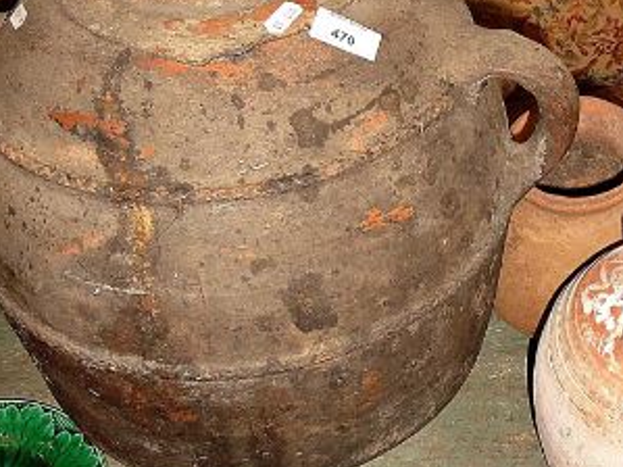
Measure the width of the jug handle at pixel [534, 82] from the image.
about 7.4 cm

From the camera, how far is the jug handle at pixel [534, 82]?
about 113.8 cm

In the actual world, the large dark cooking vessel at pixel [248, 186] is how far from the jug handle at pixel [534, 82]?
about 23.2 cm

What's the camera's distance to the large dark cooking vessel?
about 104.8 cm

